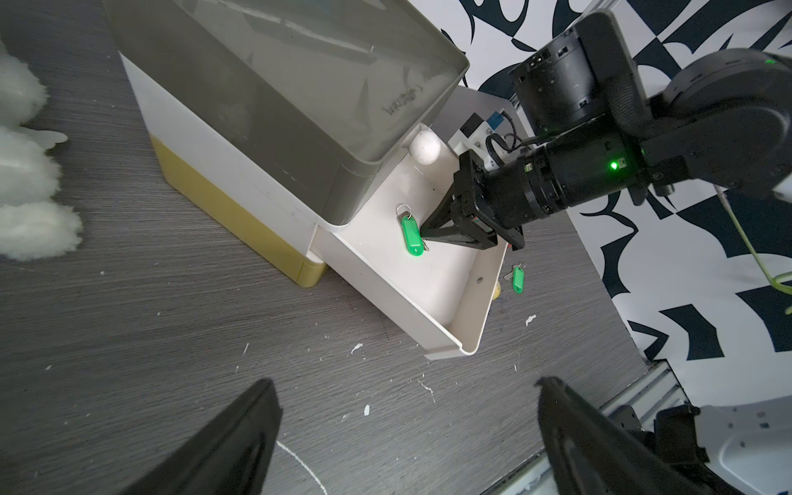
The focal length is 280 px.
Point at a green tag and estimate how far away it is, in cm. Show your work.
Location: (408, 222)
Edges: (406, 215), (417, 255)
Span in pixels = √((417 - 406)² + (255 - 215)²) = 41 px
Real span ≈ 4.6 cm
Depth = focal length · real span / span in pixels = 280 · 4.6 / 41 = 31.4 cm
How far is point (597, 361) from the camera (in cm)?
51.1
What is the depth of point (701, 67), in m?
0.180
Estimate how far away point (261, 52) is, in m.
0.162
